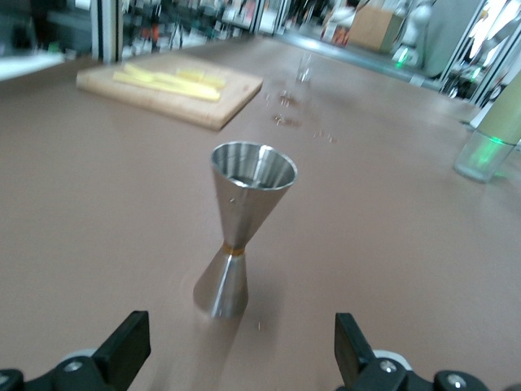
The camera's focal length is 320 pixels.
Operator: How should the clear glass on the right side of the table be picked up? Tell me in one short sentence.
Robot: Grip it gently around the sides so it doesn't crack or slip.
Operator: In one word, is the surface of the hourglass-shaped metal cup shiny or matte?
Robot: Shiny
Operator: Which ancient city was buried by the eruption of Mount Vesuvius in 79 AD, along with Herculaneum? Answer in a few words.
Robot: The Roman city of Pompeii
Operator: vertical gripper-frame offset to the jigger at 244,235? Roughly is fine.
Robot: Estimate: 0.04 meters up.
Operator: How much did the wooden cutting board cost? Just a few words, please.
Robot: Can't tell from the photo
